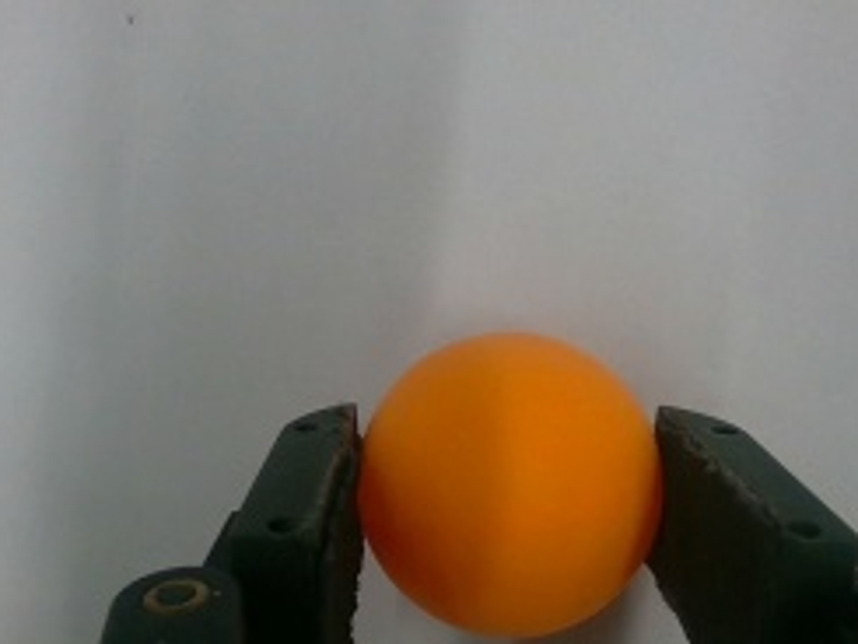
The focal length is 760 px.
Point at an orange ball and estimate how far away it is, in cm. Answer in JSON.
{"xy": [509, 481], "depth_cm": 7.9}
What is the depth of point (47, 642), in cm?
14.0
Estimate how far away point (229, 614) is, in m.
0.064
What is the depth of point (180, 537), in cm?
13.5
